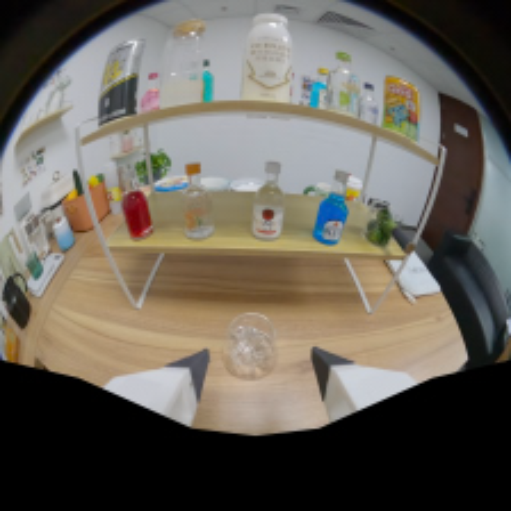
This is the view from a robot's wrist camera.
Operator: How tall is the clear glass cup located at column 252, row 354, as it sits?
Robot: 0.08 m
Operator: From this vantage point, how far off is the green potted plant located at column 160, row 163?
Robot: 1.18 m
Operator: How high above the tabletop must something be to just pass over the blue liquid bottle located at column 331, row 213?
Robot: 0.25 m
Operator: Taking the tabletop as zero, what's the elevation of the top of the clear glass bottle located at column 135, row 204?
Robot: 0.24 m
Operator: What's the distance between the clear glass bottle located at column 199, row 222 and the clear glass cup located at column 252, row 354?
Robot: 0.18 m
